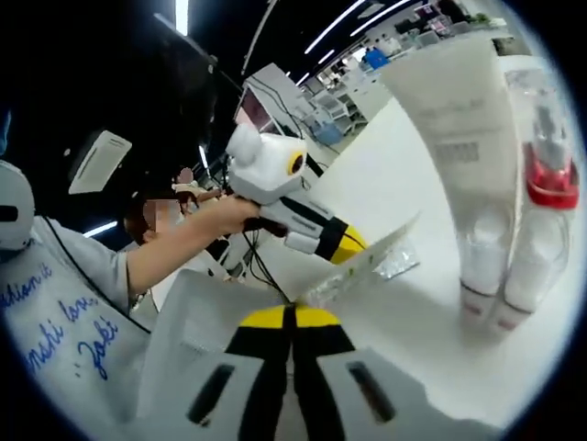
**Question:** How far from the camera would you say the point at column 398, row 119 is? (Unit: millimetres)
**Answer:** 462

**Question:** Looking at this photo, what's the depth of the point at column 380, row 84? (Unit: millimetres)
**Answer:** 1894

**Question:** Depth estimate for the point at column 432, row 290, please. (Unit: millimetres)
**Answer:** 141

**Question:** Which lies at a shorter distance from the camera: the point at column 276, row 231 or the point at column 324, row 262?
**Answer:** point at column 276, row 231

